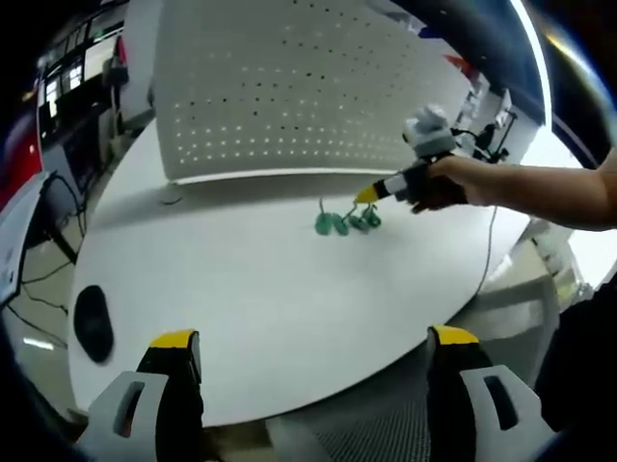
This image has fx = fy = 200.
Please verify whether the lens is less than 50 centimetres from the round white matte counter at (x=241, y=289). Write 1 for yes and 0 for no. 1
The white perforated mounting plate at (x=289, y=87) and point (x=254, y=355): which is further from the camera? the white perforated mounting plate at (x=289, y=87)
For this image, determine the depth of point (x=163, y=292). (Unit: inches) approx. 7.8 inches
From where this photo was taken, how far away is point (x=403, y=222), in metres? approx. 0.387 metres
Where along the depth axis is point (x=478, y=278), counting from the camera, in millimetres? approx. 335 millimetres
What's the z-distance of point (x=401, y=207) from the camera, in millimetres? approx. 422 millimetres
